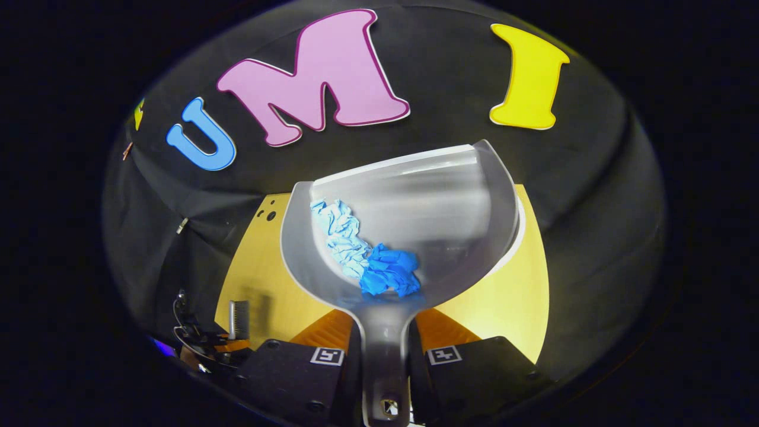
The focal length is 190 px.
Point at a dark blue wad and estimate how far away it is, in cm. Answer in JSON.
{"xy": [388, 274], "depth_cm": 15.3}
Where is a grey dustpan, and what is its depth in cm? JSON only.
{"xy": [445, 196], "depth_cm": 17.3}
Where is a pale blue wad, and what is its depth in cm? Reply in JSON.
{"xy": [339, 234], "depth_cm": 18.8}
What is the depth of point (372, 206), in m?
0.20
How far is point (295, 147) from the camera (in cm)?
42.6
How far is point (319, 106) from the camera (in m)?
0.30
